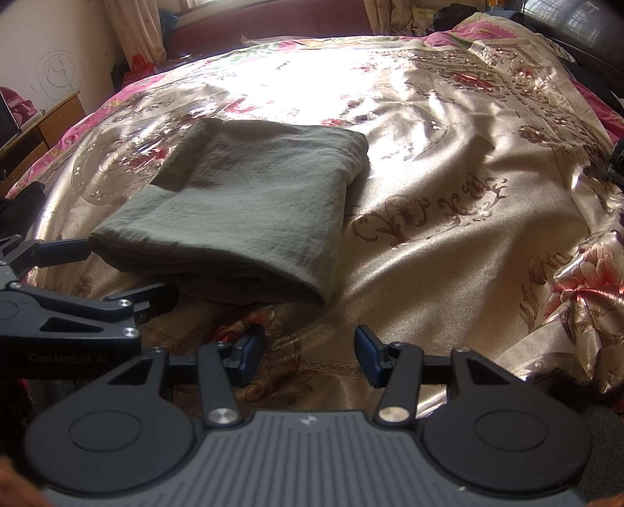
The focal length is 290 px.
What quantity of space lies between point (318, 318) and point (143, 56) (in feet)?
8.819

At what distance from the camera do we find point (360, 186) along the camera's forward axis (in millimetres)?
253

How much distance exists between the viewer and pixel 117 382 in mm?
62

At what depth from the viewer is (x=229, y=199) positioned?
0.747 ft

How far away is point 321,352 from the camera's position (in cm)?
16.6

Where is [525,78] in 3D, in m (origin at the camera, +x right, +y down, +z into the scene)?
(0.526, -0.441, 0.449)

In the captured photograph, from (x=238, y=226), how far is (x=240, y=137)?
15.0 cm

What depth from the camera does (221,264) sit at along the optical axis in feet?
0.540

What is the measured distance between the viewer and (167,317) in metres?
0.189

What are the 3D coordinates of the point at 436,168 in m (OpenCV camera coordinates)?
(0.126, -0.090, 0.255)

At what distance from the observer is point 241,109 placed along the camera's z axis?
17.88 inches

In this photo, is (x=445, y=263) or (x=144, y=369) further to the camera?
(x=445, y=263)

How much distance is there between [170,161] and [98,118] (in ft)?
3.399

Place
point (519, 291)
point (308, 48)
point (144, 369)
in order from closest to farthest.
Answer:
point (144, 369), point (519, 291), point (308, 48)

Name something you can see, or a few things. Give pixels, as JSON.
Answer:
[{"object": "wooden cabinet", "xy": [43, 121]}]

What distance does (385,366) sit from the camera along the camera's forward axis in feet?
0.299

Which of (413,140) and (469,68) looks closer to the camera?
(413,140)

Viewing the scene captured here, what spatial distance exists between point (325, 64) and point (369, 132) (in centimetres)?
44.1
